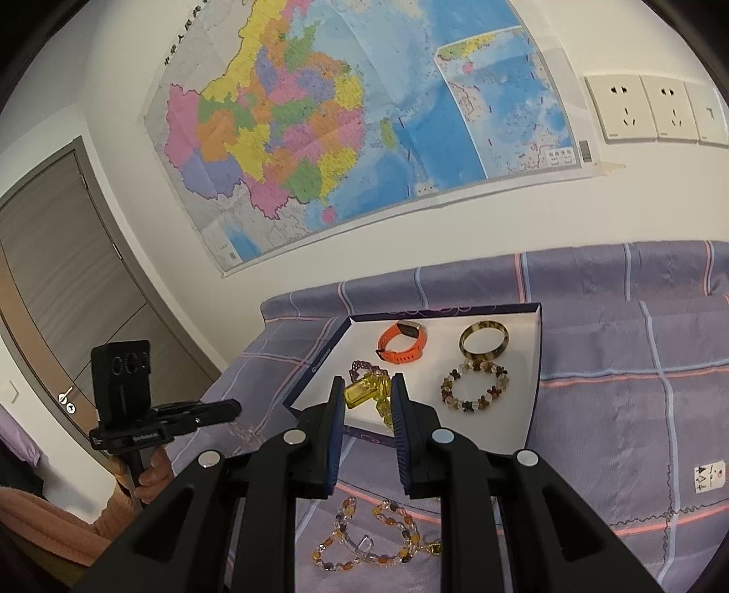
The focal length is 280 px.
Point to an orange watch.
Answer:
(403, 344)

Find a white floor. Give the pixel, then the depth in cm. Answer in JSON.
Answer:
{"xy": [515, 410], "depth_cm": 22.6}

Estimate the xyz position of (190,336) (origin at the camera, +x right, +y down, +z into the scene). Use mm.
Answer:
(-966, 114, 1321)

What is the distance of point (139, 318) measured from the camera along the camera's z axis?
1103 millimetres

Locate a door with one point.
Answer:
[49,292]

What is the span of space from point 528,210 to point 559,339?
0.174 meters

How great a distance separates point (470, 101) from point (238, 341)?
3.809 feet

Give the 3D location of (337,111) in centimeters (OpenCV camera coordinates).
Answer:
(-4.1, -29.9, 33.0)

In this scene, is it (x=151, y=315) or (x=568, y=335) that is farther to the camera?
(x=151, y=315)

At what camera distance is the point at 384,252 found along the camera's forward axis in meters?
0.473

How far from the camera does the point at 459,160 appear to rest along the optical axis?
31.3 centimetres

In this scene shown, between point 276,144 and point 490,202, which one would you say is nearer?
point 490,202

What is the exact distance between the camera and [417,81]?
0.849 feet

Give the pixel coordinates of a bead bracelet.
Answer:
(474, 392)

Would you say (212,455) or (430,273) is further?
(430,273)

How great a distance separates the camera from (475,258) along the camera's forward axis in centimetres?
39.5

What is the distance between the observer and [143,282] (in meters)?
1.116

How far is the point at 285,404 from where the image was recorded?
0.352m

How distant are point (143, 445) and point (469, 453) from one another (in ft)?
0.776

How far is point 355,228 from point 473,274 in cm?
21.5

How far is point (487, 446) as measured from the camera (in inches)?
8.39

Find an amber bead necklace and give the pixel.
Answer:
(364, 543)

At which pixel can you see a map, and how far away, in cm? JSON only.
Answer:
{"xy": [356, 127], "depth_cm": 34.0}
